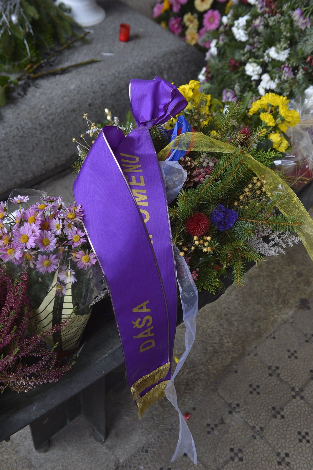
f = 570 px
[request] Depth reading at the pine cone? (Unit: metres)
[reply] 0.998 meters
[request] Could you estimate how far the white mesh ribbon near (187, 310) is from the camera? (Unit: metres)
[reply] 0.971 meters
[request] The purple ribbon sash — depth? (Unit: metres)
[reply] 0.905 meters
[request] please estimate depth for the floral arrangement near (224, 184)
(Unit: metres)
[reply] 0.957 meters
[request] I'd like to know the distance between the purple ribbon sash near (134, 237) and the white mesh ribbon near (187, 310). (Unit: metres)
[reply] 0.167 meters
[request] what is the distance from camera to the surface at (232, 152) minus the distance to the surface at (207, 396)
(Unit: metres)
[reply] -0.375 meters
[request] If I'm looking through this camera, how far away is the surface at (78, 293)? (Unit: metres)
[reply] 0.903 meters
